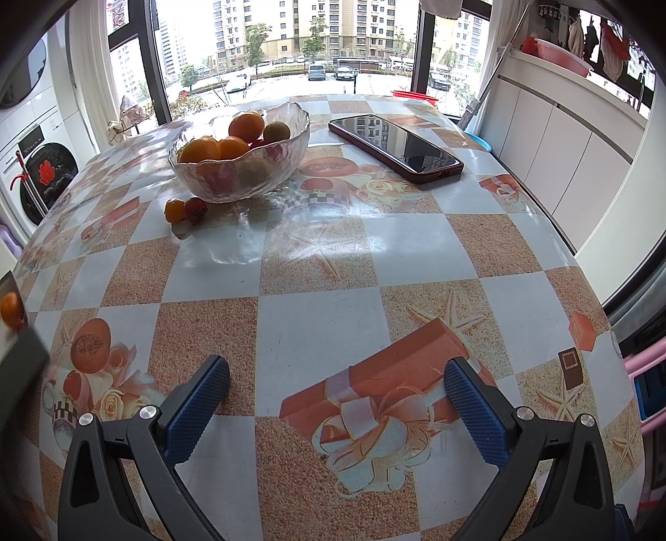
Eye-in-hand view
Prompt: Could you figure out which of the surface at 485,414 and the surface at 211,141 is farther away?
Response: The surface at 211,141

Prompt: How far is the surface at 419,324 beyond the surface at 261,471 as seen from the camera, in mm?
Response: 43 millimeters

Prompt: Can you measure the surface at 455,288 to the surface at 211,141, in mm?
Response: 201 millimeters

